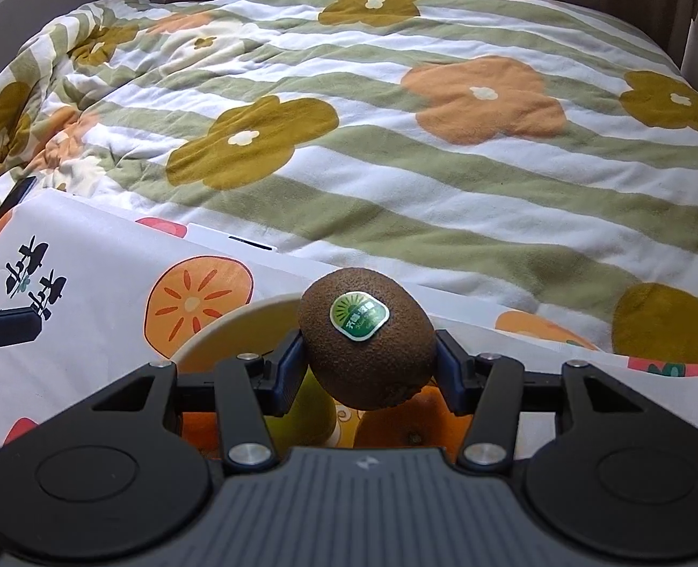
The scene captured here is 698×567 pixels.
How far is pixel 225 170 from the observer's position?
0.59 meters

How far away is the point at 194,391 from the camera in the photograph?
91 millimetres

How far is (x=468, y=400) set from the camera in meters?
0.10

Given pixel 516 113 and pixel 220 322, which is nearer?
pixel 220 322

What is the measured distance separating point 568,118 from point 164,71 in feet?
3.03

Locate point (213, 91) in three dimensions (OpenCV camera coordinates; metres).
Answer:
(-0.296, -0.406, 0.754)

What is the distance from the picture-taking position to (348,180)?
1.757ft

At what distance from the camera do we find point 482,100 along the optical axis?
0.59 metres

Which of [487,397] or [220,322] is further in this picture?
[220,322]

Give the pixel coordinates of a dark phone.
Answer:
(14, 198)

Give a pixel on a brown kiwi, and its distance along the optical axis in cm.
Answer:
[369, 337], 12.3 cm

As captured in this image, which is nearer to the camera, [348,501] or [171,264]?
[348,501]

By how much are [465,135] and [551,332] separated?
414 millimetres

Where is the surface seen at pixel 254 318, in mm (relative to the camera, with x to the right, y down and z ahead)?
(-52, 19, 215)

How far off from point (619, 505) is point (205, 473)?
0.06m

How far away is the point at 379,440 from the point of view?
165 mm

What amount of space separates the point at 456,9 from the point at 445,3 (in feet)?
0.12

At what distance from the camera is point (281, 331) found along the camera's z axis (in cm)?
21.7

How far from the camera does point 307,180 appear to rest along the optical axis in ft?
1.76
